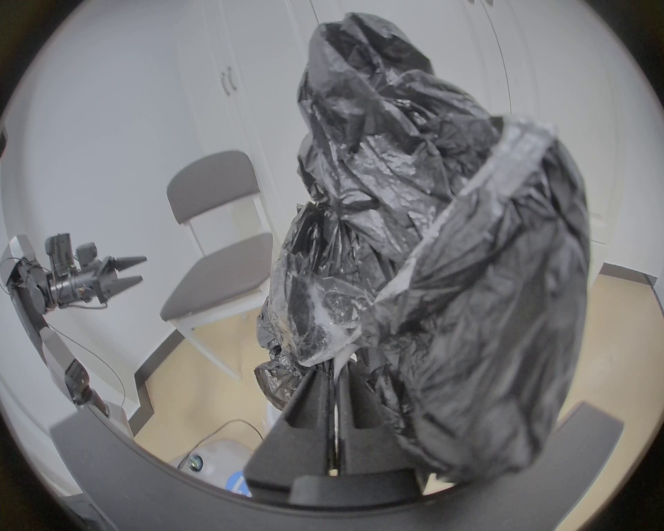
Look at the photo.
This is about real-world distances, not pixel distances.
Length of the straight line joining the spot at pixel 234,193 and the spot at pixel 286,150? 26 cm
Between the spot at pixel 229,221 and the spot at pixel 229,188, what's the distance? 42 cm
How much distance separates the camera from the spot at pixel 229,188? 60 cm
